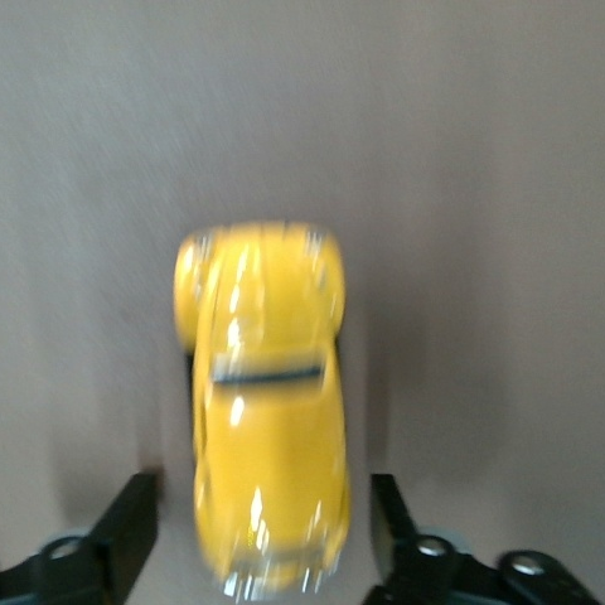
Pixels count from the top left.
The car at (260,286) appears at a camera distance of 12.5 cm.
